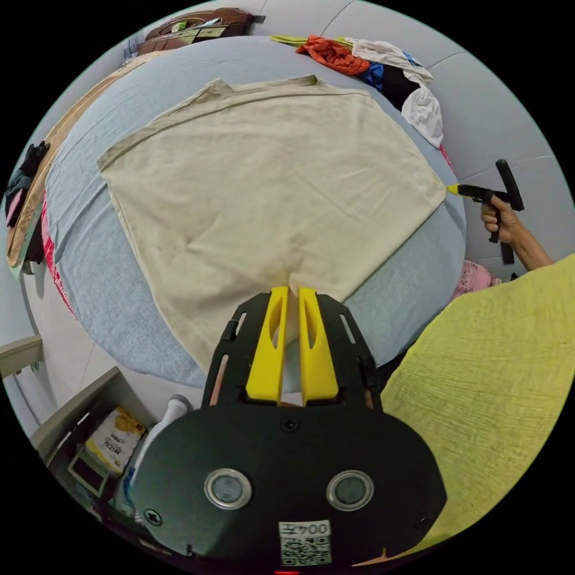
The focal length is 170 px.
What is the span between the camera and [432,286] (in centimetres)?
26.7

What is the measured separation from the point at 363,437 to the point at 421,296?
0.308 metres

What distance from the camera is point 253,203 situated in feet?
0.535

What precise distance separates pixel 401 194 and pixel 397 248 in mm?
116

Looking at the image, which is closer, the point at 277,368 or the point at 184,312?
the point at 277,368

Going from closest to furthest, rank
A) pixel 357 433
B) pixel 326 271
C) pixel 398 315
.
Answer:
pixel 357 433 < pixel 326 271 < pixel 398 315

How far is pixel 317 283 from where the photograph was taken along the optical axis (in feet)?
0.606

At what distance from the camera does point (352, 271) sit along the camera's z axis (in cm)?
19.9

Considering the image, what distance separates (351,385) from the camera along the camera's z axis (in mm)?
62

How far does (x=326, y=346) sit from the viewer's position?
0.261 ft

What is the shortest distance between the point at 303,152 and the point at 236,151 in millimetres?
87

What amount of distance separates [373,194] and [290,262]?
177 millimetres

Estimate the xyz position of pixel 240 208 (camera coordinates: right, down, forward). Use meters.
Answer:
(-0.052, -0.089, 0.159)

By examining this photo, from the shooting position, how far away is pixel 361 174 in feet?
0.684

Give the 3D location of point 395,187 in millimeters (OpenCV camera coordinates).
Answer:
(189, -190, 233)

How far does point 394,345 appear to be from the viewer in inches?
9.29

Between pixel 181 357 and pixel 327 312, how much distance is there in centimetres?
16.1

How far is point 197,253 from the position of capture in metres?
0.146

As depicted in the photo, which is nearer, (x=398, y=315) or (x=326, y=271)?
(x=326, y=271)

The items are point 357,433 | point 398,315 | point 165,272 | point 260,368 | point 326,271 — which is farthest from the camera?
point 398,315

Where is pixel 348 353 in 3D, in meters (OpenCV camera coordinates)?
(0.028, 0.029, 0.076)

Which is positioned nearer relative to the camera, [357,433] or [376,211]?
[357,433]

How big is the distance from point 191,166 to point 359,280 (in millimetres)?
244
